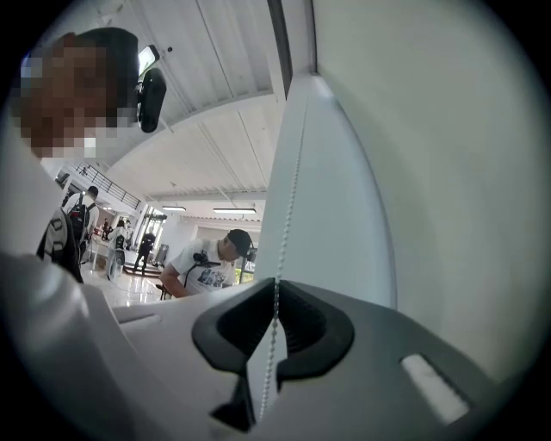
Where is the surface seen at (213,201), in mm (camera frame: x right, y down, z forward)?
(-1680, -461, 3183)

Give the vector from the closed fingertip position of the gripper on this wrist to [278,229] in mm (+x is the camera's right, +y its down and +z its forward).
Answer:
(9, -36, 94)

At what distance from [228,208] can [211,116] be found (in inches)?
100.28

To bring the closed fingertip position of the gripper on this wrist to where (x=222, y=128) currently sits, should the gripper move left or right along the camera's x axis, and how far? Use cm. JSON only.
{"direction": "left", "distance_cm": 76.1}

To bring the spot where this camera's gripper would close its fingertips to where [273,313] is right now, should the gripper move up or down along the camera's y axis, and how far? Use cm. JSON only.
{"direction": "down", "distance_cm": 2.6}

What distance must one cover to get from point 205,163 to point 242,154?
33.34 inches

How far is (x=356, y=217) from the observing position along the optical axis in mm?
191

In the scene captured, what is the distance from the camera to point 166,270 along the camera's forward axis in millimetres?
664

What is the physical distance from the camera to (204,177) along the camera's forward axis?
2.638 meters

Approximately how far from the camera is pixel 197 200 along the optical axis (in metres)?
3.269

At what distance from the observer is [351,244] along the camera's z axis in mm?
178

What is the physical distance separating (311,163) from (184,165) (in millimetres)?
3033

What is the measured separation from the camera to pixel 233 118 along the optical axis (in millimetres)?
1385

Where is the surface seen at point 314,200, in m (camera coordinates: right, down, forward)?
(0.063, -0.031, 0.213)

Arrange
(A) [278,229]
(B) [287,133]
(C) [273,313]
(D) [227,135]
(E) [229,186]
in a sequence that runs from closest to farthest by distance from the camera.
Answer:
(C) [273,313]
(A) [278,229]
(B) [287,133]
(D) [227,135]
(E) [229,186]

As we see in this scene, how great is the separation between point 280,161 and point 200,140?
2227 mm

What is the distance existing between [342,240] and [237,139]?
2.061 m

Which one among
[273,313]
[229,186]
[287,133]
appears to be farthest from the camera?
[229,186]

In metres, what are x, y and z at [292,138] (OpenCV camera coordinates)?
(0.036, -0.193, 0.282)

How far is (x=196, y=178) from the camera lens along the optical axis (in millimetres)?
2691

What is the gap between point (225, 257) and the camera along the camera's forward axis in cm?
85.4

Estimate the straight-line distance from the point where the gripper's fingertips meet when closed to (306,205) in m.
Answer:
0.140

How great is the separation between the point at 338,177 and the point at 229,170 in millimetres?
2533

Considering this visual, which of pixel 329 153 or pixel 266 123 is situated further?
pixel 266 123

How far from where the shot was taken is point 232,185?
2.861 metres

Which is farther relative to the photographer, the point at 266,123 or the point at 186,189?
the point at 186,189

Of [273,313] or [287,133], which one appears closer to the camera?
[273,313]
